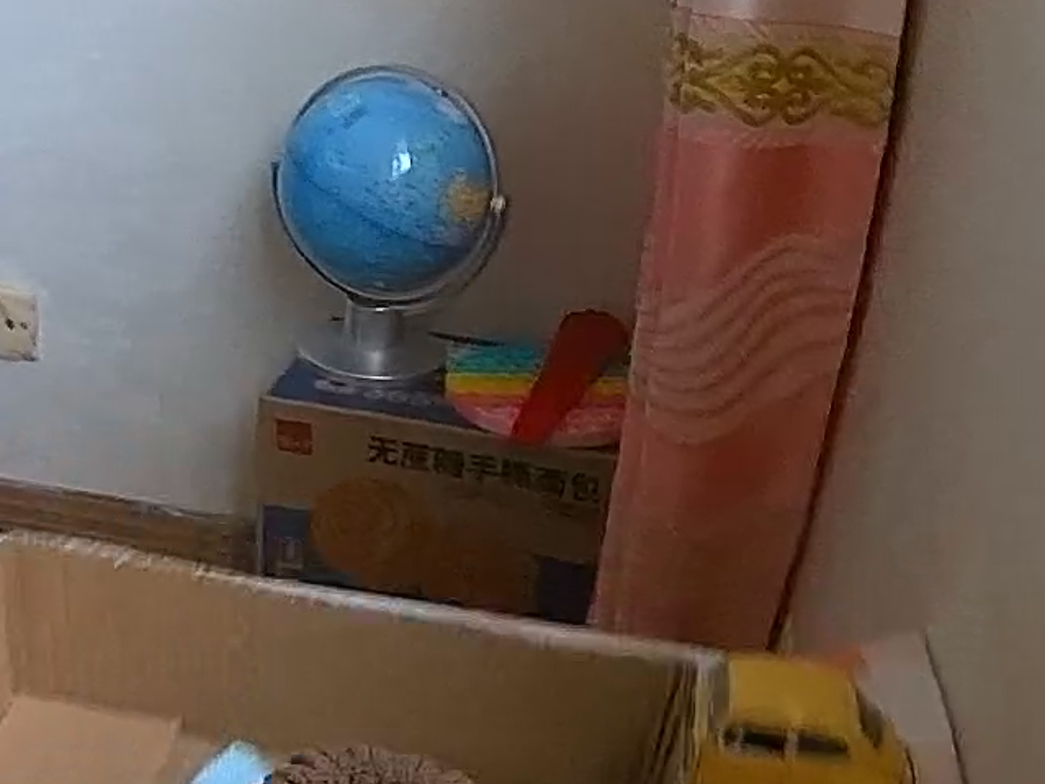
Operator: Suppose a sound pulse were emitted from the camera. Which would it hit later, the yellow toy car or the blue globe?
Robot: the blue globe
Operator: Is the horizontal gap from the yellow toy car to the left edge bigger than half the image width?
Robot: yes
Operator: If the column index for the yellow toy car were accidentally copied from the blue globe, would it be too small or too large, with columns numbered left to right?
Robot: too small
Operator: After mirroring the image top-to-bottom, which would appear higher, the yellow toy car or the blue globe?
Robot: the yellow toy car
Operator: In top-left-origin pixel coordinates, would checking whether the y of the yellow toy car exceeds the y of the blue globe return true?
Robot: yes
